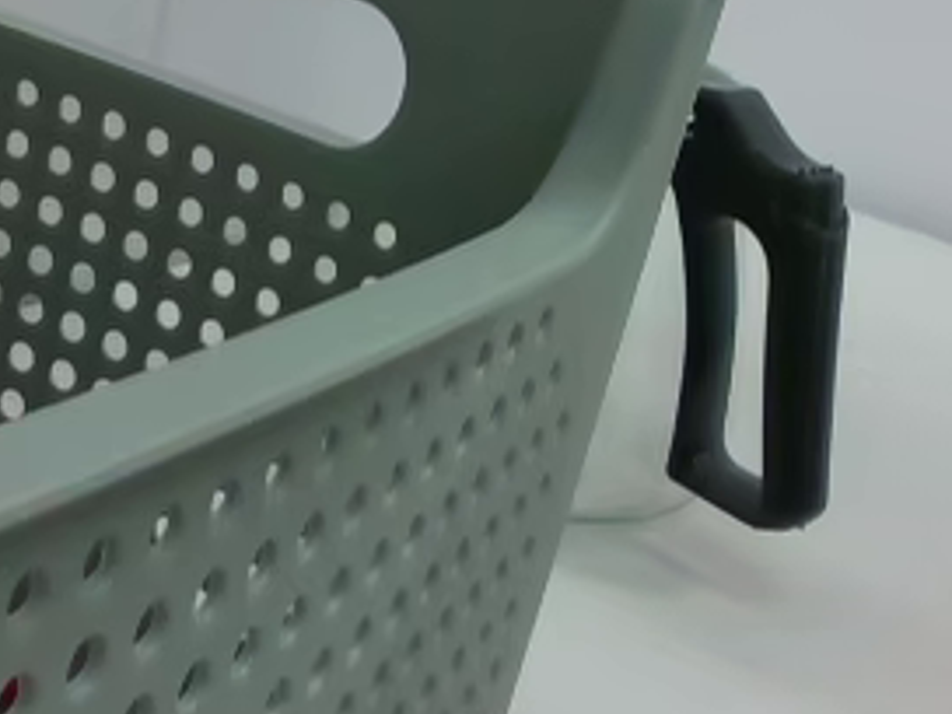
Query: Estimate the actual length of the black handle.
Result: About 105 millimetres.
